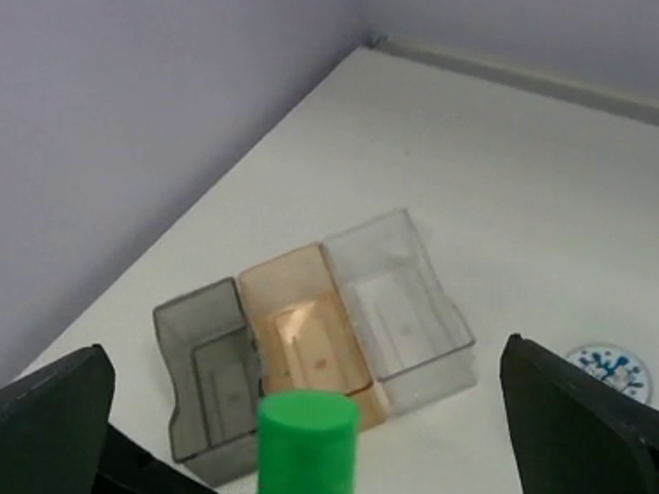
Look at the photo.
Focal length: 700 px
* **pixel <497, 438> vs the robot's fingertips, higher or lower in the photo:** lower
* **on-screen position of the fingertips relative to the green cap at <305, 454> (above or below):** above
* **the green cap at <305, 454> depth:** 18 centimetres
